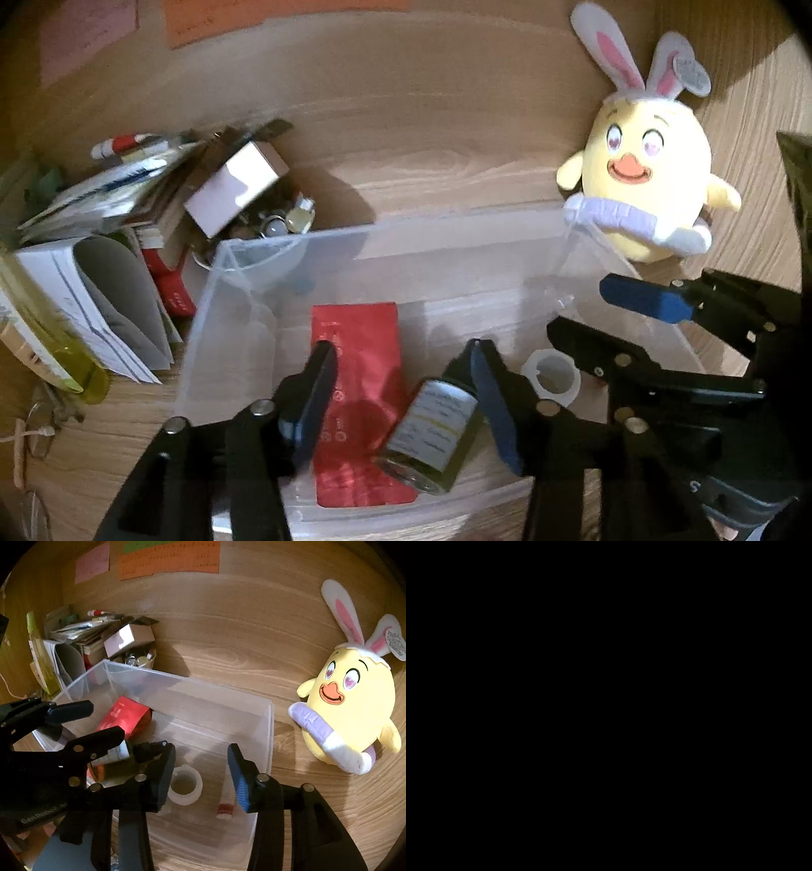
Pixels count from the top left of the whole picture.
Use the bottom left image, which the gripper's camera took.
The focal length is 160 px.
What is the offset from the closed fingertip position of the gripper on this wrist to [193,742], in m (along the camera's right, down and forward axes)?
(-0.010, 0.009, 0.079)

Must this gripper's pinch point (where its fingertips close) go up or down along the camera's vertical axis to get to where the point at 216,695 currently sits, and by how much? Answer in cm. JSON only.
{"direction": "up", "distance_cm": 5.3}

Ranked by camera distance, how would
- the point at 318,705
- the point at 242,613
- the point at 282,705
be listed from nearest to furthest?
1. the point at 318,705
2. the point at 242,613
3. the point at 282,705

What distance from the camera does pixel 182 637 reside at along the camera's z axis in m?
0.273

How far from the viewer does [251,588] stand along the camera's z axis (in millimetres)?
181

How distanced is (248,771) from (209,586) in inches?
10.29

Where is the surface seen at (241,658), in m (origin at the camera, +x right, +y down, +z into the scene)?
(0.074, -0.093, 0.266)

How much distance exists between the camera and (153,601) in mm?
234

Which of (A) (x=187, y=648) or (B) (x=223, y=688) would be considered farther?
(A) (x=187, y=648)

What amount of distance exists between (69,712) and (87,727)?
0.345 ft

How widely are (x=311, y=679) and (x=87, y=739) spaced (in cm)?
32.4

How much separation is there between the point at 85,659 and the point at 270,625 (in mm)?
341

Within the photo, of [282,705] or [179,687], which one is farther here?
[282,705]

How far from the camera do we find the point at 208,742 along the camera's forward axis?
0.210m

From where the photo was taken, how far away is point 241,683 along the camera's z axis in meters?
0.299

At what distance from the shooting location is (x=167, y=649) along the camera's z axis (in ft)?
0.974

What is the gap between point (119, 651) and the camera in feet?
0.779

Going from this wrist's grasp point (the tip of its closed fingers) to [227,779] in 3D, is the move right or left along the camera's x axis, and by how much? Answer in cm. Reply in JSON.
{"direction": "right", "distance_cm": 3.2}

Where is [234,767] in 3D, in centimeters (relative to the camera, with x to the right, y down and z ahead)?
(2.3, 4.0, 10.1)

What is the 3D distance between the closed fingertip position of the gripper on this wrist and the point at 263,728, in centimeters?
7.5

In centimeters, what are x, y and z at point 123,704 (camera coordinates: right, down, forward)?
(-11.0, -0.8, 20.7)

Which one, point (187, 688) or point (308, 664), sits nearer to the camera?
point (187, 688)

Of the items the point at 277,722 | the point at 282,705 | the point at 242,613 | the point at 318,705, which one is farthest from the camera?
the point at 282,705

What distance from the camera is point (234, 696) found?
174mm

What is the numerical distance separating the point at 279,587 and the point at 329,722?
0.207 metres

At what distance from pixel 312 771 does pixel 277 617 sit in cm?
24.2

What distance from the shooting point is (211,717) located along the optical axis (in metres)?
0.208
